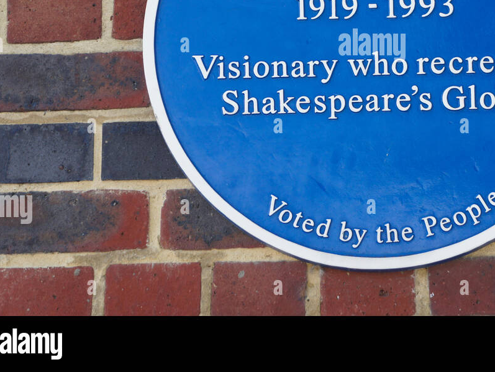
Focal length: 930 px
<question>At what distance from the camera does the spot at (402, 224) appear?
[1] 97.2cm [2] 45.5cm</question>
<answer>1</answer>
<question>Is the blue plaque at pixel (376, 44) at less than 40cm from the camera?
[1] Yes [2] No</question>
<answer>2</answer>
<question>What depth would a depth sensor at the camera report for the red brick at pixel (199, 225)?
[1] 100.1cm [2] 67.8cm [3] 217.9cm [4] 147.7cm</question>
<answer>1</answer>
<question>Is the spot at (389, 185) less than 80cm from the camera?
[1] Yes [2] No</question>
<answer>2</answer>
